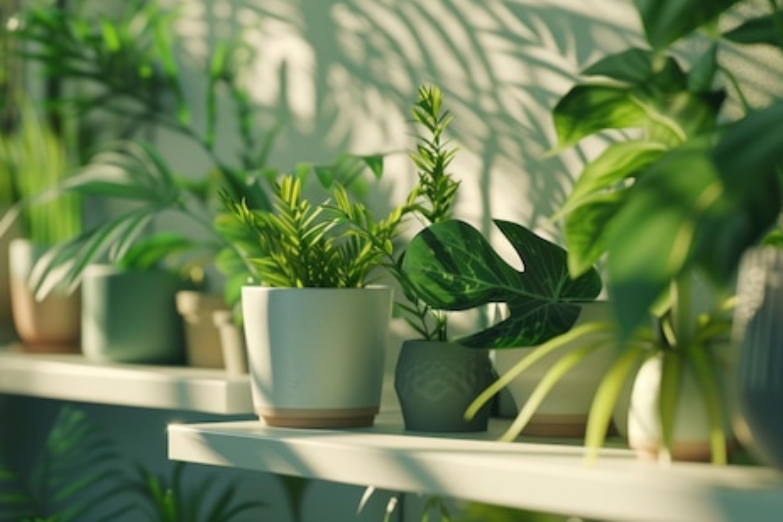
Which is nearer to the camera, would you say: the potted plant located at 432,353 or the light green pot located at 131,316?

The potted plant

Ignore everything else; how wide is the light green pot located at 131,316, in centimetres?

14.3 cm

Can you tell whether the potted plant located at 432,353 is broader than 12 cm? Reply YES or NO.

NO

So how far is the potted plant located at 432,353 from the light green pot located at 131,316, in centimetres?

57.4 cm

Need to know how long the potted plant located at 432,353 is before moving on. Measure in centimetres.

33.6 cm

